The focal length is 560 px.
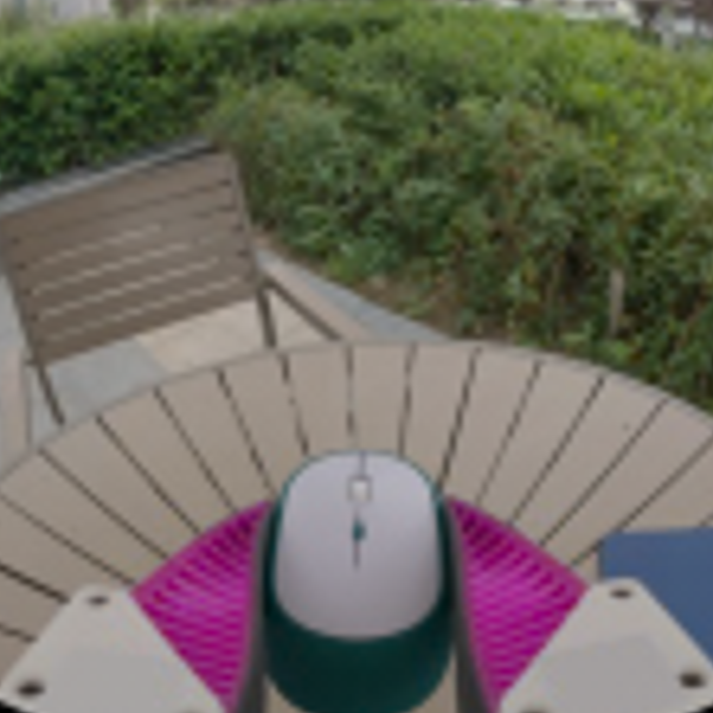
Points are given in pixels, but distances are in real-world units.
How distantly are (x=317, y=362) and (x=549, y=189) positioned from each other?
4.553 feet

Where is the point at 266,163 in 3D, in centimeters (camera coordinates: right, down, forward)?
(-41.9, -88.4, 247.0)

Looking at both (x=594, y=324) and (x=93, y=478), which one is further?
(x=594, y=324)

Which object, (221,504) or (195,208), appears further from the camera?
(195,208)

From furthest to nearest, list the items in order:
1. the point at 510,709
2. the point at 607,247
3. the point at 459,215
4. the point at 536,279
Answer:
the point at 459,215
the point at 536,279
the point at 607,247
the point at 510,709

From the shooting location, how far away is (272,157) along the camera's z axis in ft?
7.937

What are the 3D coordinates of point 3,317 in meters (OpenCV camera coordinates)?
(-1.606, -0.132, 2.189)

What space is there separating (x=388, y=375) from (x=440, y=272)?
155.0 cm

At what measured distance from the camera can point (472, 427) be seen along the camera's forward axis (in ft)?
1.649

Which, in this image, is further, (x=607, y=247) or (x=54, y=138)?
(x=54, y=138)

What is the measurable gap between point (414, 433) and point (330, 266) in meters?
1.899

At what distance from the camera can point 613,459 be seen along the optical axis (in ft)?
1.478

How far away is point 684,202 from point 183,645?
1624mm

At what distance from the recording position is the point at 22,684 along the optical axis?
67mm

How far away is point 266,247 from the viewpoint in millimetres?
2579

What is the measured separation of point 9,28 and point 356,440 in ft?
17.974

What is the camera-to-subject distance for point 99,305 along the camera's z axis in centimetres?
92.1

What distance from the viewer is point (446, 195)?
200.6 centimetres

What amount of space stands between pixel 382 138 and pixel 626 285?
1.328 meters

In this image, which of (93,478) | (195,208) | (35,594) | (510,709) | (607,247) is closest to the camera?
(510,709)

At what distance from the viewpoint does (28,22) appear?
382.7 centimetres

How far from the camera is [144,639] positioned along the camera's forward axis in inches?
3.43

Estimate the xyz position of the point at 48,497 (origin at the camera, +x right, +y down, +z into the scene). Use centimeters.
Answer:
(-27.5, 13.4, 44.0)
